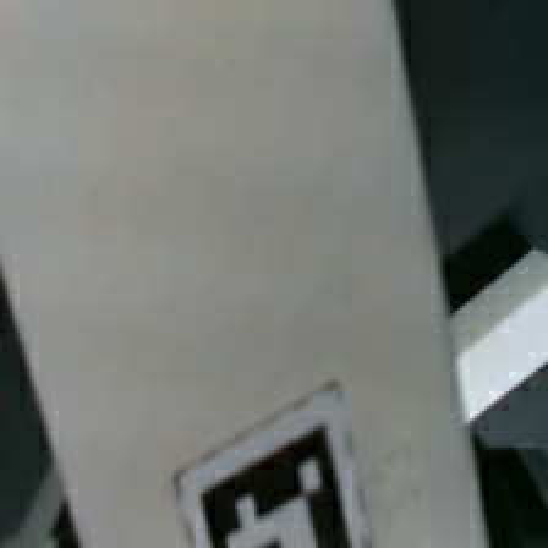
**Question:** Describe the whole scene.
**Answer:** A wide, pale panel-like surface fills most of the view, with a black-and-white square marker partly visible near the bottom. Dark areas lie on both sides, and a bright white bar-like piece sticks out at the right. The image is somewhat blurry.

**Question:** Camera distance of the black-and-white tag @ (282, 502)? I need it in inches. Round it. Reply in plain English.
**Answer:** From where the picture was taken, the black-and-white tag @ (282, 502) is about 2 inches away.

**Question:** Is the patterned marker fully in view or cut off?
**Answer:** Cut off at the bottom

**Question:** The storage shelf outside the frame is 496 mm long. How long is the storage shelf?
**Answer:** The storage shelf is 496 mm long.

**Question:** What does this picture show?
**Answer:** A close view of a broad, pale, flat surface with part of a black-and-white square marker on it, against a dark background.

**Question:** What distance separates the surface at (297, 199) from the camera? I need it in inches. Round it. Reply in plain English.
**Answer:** Along the camera's viewing axis, the surface at (297, 199) is 2 inches out.

